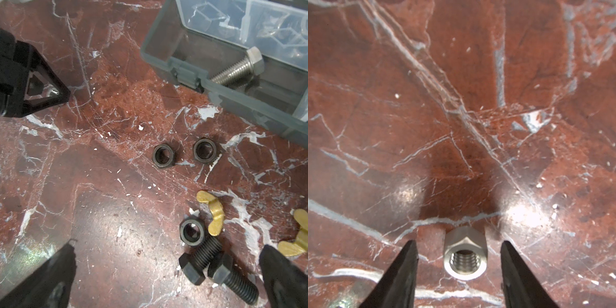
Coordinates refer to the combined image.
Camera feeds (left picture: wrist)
- distance from fingertips to the silver screw at pixel (236, 67) (m): 0.166
- gripper-frame in-plane gripper move to the containers at pixel (277, 38) (m): 0.098 to the right; 0.094 up
- measured depth of the containers at pixel (277, 38) (m): 0.160
